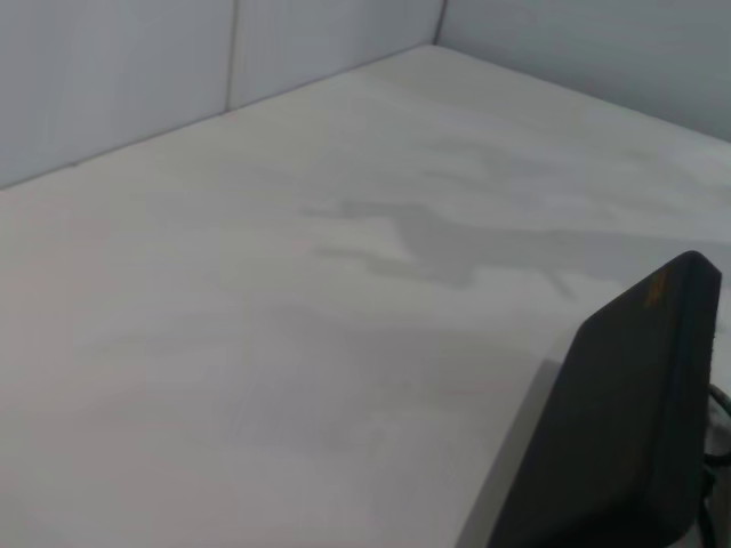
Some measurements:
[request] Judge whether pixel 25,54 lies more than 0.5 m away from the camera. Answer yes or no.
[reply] no
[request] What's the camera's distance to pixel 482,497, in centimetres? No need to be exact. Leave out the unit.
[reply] 27
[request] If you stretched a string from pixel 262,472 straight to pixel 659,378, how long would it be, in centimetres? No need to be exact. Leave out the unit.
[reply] 14
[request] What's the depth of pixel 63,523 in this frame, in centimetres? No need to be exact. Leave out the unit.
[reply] 22
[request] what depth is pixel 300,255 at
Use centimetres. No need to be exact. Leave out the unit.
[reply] 38
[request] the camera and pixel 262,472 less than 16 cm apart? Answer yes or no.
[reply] no
